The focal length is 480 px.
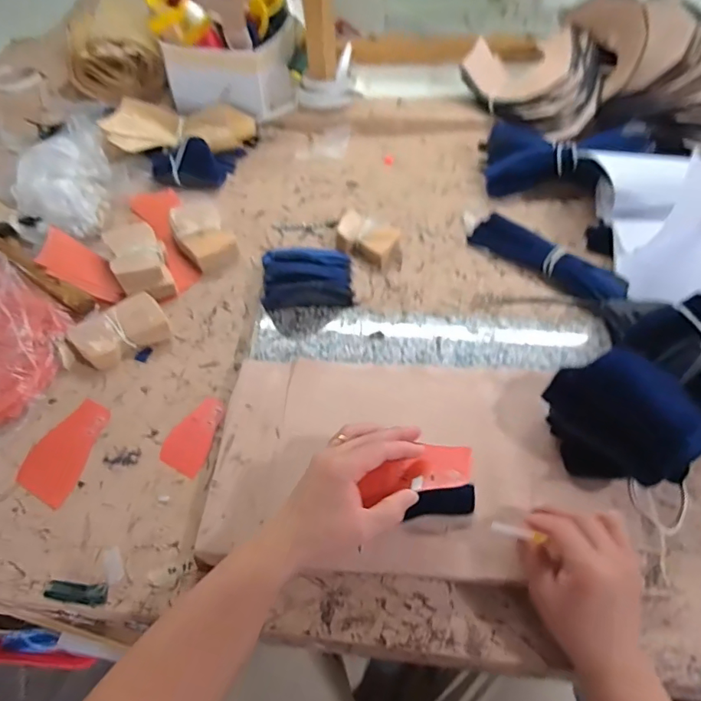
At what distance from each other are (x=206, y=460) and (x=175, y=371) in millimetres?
124

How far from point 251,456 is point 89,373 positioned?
0.235m

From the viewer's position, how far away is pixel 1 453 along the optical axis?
481 mm

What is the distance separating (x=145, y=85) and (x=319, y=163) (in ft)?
1.102

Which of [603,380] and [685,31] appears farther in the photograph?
[685,31]

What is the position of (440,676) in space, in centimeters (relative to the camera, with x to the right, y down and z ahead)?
(11.4, 41.4, 56.2)

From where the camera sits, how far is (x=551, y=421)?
0.450 metres

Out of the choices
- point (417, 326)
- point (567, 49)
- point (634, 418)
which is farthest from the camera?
point (567, 49)

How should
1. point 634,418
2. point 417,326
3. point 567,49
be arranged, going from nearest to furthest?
point 634,418 → point 417,326 → point 567,49

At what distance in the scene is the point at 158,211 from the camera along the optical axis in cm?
70.7

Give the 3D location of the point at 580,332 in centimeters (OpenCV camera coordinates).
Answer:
(25.3, -1.5, 54.5)

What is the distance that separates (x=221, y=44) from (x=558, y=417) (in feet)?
2.384

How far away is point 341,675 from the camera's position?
53.1 centimetres

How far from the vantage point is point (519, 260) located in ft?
2.105

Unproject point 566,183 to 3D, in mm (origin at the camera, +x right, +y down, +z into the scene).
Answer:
(301, -226, 721)

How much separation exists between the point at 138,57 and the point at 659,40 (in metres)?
0.762

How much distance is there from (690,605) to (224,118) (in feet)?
2.786

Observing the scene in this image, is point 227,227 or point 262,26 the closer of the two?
point 227,227

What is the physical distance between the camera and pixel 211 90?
822 millimetres

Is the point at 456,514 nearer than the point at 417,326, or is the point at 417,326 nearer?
the point at 456,514

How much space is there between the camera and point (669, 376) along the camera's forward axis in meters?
0.428

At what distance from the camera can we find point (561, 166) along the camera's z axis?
71.9 cm

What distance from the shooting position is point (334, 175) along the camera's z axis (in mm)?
776
